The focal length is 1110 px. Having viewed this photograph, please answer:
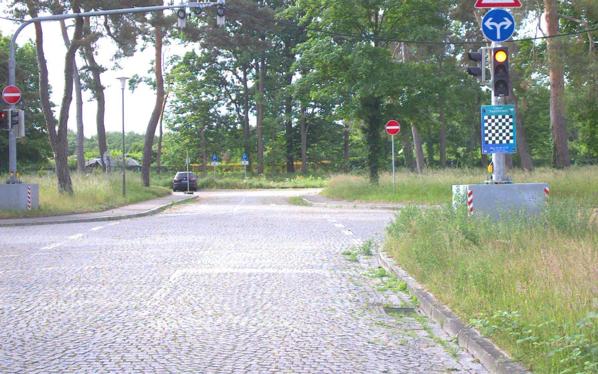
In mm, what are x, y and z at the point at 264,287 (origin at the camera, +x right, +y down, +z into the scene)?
(-444, 1272, 14229)

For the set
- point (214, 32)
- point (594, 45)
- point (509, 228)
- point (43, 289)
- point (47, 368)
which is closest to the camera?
point (47, 368)

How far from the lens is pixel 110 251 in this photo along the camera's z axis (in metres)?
20.6

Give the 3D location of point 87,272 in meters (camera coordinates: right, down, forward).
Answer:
(-3.16, 1.27, 16.65)

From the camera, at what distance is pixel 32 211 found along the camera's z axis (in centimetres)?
3580

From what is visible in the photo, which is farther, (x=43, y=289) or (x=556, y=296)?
(x=43, y=289)

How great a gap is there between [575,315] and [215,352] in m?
2.92

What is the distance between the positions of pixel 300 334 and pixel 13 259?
1106 centimetres

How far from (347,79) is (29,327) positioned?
4256 cm

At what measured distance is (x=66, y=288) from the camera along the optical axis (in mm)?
14464

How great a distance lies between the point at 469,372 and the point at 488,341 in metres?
0.83

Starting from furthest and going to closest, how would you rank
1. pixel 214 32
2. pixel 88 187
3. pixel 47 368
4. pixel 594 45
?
1. pixel 214 32
2. pixel 88 187
3. pixel 594 45
4. pixel 47 368

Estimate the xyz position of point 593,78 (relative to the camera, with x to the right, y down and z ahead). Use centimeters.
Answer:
(1044, -381, 3947)

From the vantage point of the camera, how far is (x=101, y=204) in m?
40.6

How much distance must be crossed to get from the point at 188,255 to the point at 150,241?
12.3 ft

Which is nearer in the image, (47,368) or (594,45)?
(47,368)

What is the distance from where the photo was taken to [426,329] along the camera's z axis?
11.2 meters

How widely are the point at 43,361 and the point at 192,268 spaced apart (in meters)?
7.96

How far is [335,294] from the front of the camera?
13551 mm

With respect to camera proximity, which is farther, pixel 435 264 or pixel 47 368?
pixel 435 264

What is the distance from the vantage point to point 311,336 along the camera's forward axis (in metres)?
10.2

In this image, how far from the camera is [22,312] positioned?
1210 centimetres

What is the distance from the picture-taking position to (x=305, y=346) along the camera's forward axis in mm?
9507
